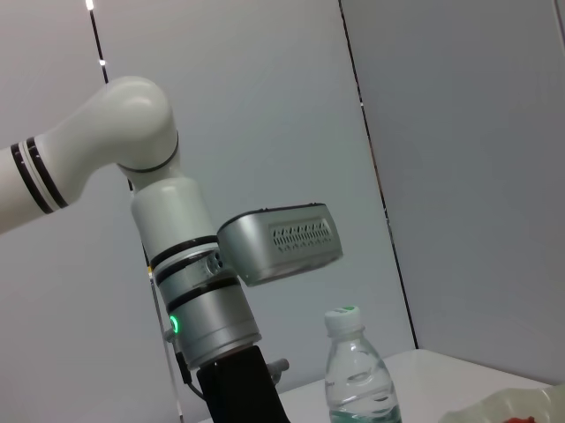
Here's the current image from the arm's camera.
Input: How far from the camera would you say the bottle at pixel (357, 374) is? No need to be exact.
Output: 0.45m from the camera.
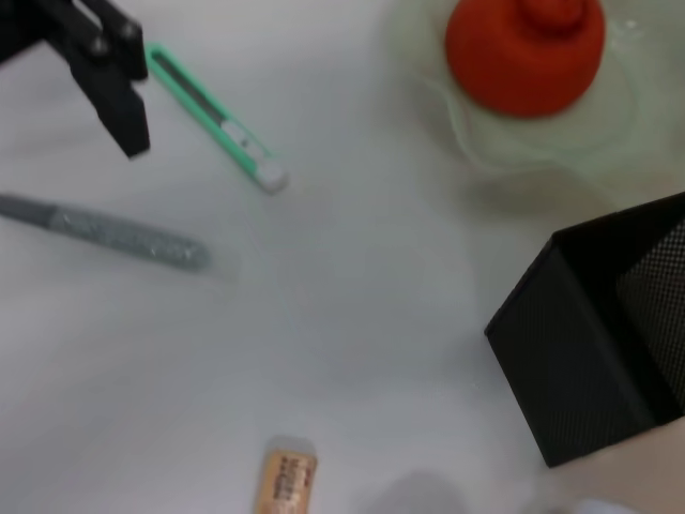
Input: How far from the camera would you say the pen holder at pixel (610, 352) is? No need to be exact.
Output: 0.21m from the camera.
